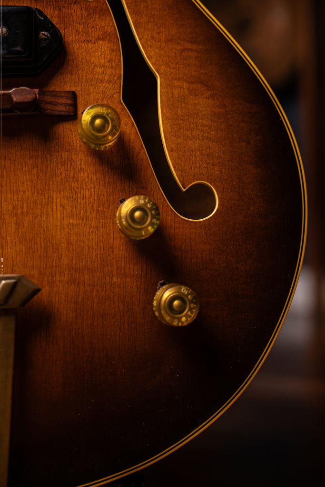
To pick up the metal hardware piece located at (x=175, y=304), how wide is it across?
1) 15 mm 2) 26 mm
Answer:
2) 26 mm
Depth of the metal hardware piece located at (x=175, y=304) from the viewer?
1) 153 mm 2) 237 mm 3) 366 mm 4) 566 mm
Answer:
2) 237 mm
